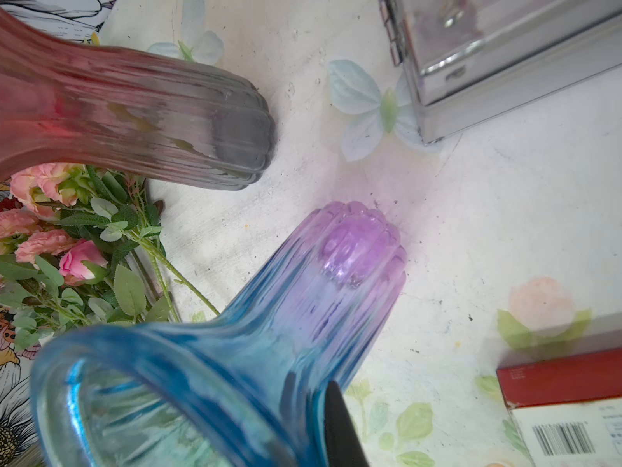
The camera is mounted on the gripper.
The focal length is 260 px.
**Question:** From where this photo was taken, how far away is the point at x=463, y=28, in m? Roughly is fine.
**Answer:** about 0.08 m

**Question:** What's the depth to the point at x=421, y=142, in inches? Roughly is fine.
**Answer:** about 9 in

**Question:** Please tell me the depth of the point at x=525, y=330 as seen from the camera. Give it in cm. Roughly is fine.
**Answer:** about 22 cm

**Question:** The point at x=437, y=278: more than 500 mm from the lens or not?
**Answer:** no

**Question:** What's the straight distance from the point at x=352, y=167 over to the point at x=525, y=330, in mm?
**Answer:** about 198 mm

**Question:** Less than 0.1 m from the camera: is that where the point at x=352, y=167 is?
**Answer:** no

